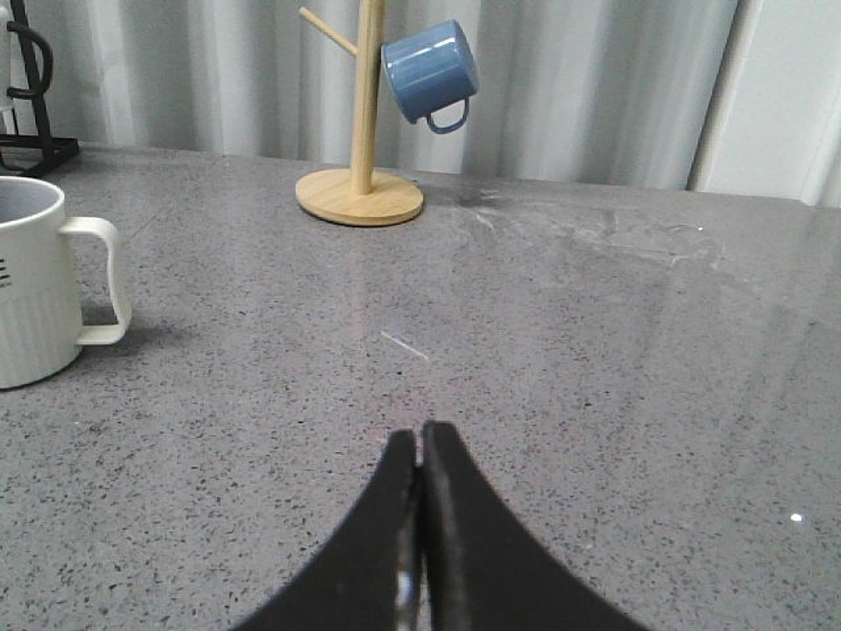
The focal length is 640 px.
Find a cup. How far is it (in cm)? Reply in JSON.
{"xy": [430, 66], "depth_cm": 53.5}
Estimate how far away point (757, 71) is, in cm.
68.6
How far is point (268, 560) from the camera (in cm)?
26.3
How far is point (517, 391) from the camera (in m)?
0.377
